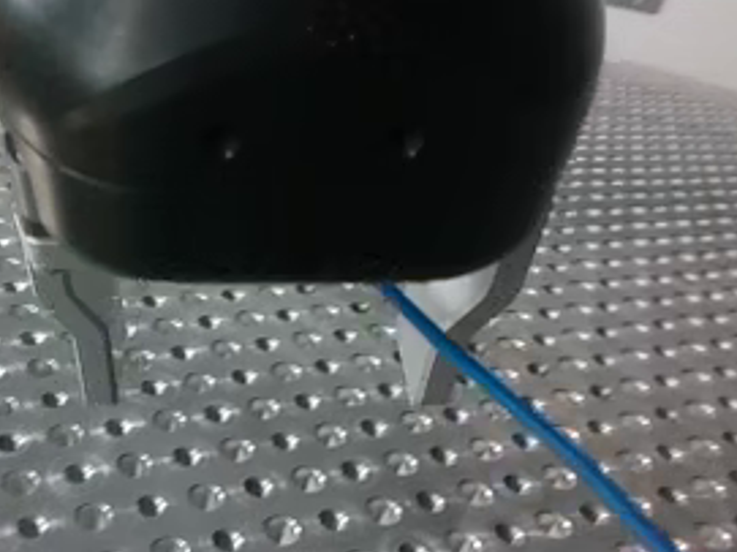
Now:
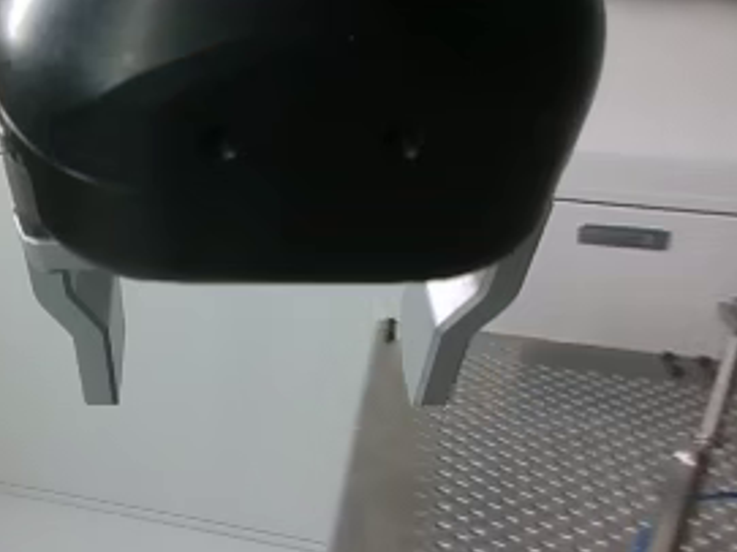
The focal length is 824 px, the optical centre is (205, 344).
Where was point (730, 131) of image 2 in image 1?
out of view
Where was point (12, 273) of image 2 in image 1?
out of view
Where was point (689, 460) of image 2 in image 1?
out of view
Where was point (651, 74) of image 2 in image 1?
out of view
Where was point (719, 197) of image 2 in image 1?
out of view
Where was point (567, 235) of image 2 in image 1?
out of view
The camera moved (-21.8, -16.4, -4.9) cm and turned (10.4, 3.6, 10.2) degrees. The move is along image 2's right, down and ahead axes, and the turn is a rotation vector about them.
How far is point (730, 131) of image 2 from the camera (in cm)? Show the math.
Match in image 1: out of view, so can't triangulate
Depth: about 129.4 cm
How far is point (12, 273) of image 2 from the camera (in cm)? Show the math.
Match in image 1: out of view, so can't triangulate
Depth: about 143.3 cm
